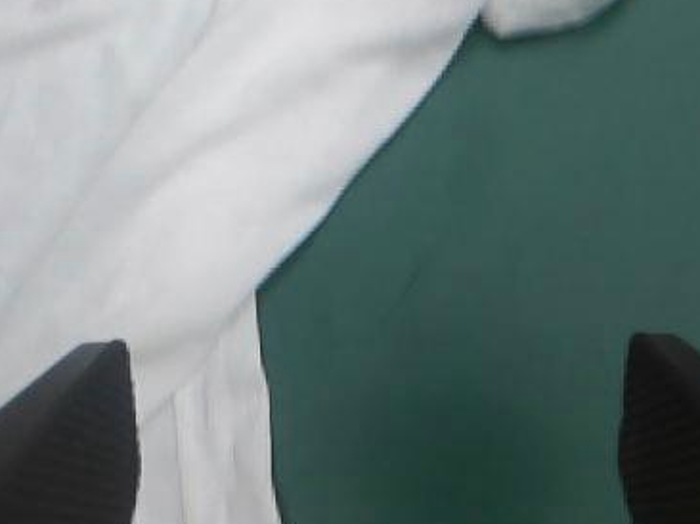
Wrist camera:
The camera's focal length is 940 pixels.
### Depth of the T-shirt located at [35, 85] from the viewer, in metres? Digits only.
0.380

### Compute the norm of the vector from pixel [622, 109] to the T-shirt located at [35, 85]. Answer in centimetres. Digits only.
23.3

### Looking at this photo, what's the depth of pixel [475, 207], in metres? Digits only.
0.355

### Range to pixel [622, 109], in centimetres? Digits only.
35.5

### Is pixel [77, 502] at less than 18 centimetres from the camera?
yes

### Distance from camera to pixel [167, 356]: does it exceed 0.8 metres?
no

